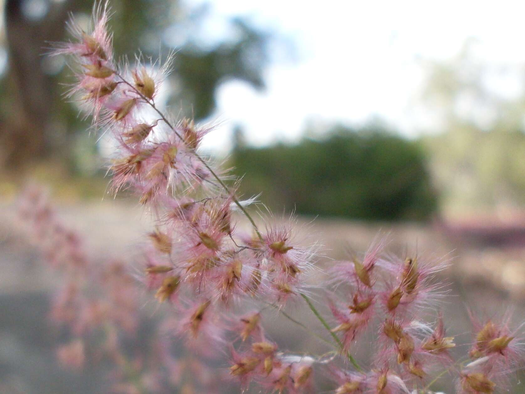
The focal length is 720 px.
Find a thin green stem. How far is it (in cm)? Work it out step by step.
Position in the image: (251, 222)
Opposite edges: (117, 73), (360, 371)
Size in pixels = sqrt((360 - 117)^2 + (371 - 73)^2) = 385 px
True size ≈ 5.1 cm
Distance from the camera = focal length * true size / size in pixels = 720 * 5.1 / 385 = 9.5 cm
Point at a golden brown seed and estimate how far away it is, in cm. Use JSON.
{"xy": [198, 317], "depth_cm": 10.1}
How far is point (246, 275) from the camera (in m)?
0.09
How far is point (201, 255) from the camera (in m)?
0.09
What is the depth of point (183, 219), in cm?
9.5
